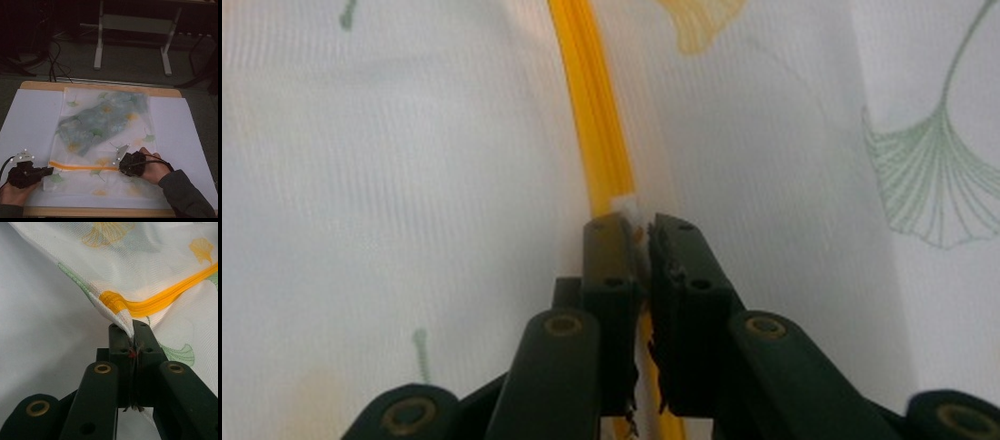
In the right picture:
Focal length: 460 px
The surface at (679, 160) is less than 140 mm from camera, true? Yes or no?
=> Yes
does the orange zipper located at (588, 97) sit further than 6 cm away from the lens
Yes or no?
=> Yes
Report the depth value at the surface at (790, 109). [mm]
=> The surface at (790, 109) sits about 129 mm away.
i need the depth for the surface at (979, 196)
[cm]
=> Roughly 13.4 cm.
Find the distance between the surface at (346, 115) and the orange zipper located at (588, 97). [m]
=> Estimated: 0.063 m.
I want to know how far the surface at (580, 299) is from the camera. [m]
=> 0.076 m.
